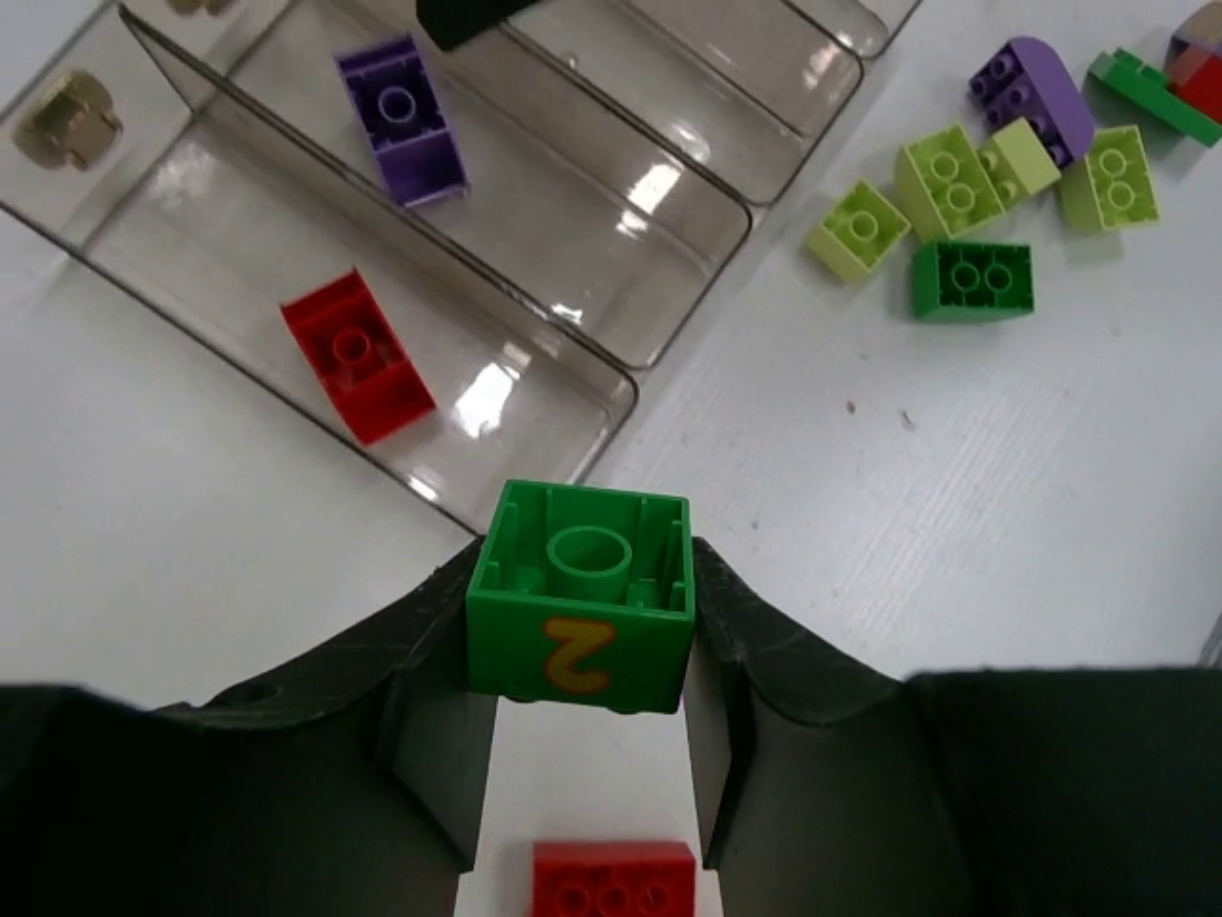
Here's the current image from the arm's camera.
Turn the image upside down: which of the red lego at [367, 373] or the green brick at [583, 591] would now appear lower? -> The red lego
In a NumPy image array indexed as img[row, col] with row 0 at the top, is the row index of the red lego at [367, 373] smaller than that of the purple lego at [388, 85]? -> No
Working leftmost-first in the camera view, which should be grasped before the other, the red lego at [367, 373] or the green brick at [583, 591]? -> The red lego
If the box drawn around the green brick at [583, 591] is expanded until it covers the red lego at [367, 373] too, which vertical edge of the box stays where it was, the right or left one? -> Right
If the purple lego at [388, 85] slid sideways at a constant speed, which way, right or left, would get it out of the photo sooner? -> Left
